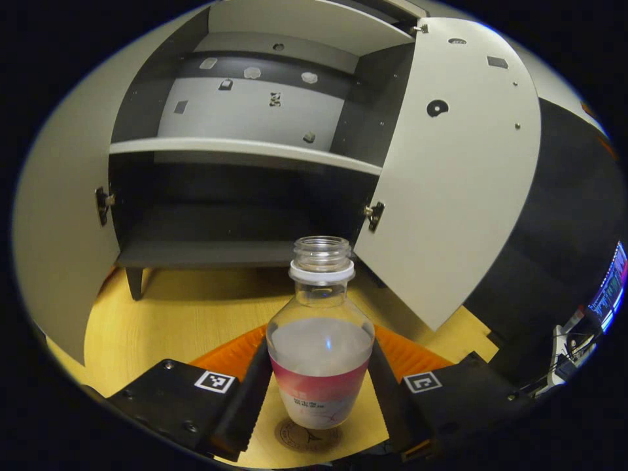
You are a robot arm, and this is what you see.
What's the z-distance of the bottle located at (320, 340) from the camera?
Close to 9.0 centimeters.

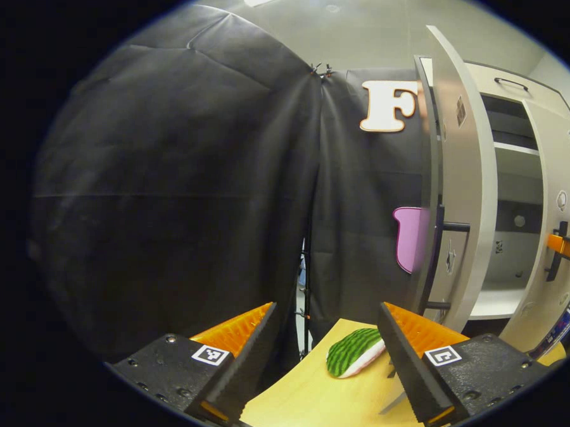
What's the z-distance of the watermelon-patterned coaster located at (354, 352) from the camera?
Close to 41.8 centimeters.

